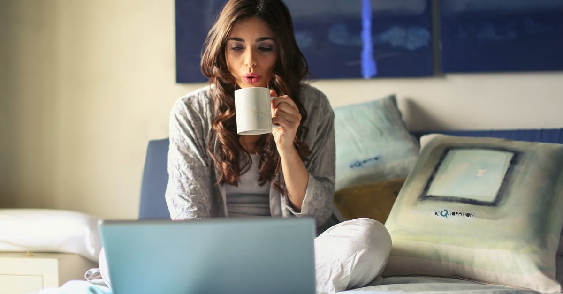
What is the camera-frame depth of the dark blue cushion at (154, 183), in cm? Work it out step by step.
Edges: (154, 139), (154, 218)
Actual span across the line of sight ≈ 31.3 cm
Span in pixels = 218 - 139 = 79 px
Focal length ≈ 550 px
Distance = focal length × actual span / span in pixels = 550 × 31.3 / 79 = 217.9 cm
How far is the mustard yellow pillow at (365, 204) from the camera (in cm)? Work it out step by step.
Edges: (334, 194), (403, 183)
Actual span across the line of sight ≈ 23.6 cm
Span in pixels = √((403 - 334)² + (194 - 183)²) = 70 px
Distance = focal length × actual span / span in pixels = 550 × 23.6 / 70 = 185.4 cm
